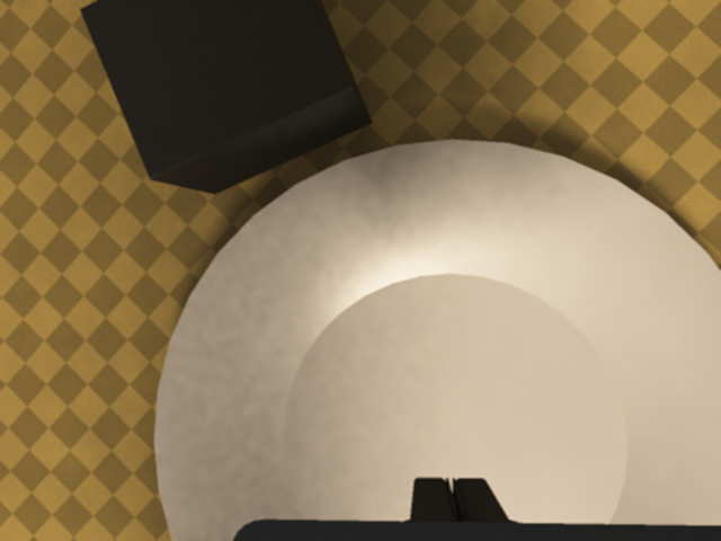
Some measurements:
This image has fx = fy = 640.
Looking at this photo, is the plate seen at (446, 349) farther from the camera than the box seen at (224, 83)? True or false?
true
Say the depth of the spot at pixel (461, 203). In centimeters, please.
23.4 cm
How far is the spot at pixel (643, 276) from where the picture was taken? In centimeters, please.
22.6 cm
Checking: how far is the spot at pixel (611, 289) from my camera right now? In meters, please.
0.230 m
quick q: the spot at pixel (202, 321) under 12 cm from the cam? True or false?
false
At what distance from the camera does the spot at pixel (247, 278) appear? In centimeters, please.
24.4 cm
